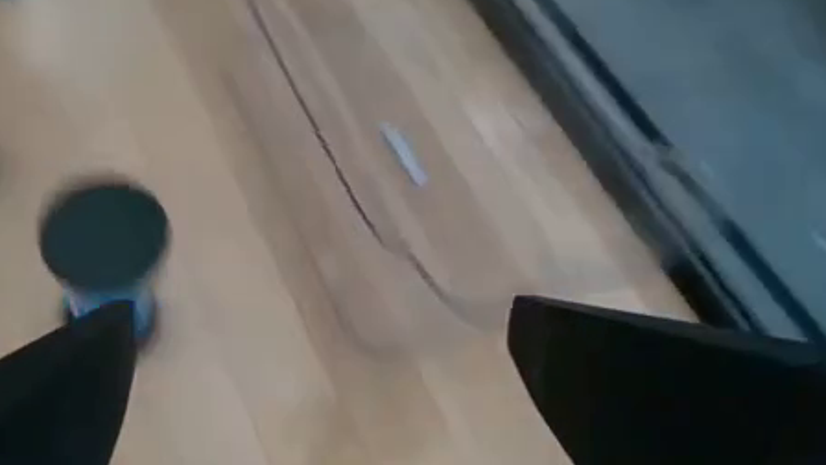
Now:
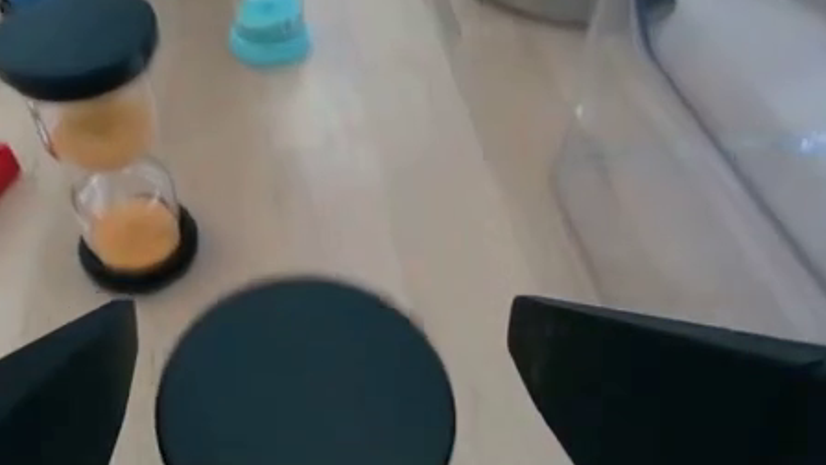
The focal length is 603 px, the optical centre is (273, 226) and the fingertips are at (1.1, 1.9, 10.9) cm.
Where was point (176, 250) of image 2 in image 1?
out of view
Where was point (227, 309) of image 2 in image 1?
[62, 216]
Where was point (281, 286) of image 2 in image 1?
[89, 193]
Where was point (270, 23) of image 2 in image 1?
out of view
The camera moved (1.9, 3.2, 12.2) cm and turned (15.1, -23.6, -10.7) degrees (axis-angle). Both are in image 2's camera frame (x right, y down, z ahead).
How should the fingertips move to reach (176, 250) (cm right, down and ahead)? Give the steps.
Same point in image 1: out of view, so can't triangulate
Depth ≈ 22.9 cm
Right of the camera = (x − centre x) × depth / focal length = (176 − 273) × 22.9 / 603 = -3.7 cm
Down from the camera = (y − centre y) × depth / focal length = (250 − 226) × 22.9 / 603 = 0.9 cm
From the fingertips = (right, down, depth) − fingertips = (-3.7, 0.9, 22.9) − (1.1, 1.9, 10.9) = (-4.8, -1.0, 12.0) cm
Between the fingers? no
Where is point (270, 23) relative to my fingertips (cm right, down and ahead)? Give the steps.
Same point in image 1: out of view, so can't triangulate
Depth ≈ 30.6 cm
Right of the camera = (x − centre x) × depth / focal length = (270 − 273) × 30.6 / 603 = -0.2 cm
Down from the camera = (y − centre y) × depth / focal length = (23 − 226) × 30.6 / 603 = -10.3 cm
From the fingertips = (right, down, depth) − fingertips = (-0.2, -10.3, 30.6) − (1.1, 1.9, 10.9) = (-1.3, -12.2, 19.7) cm
Between the fingers? no
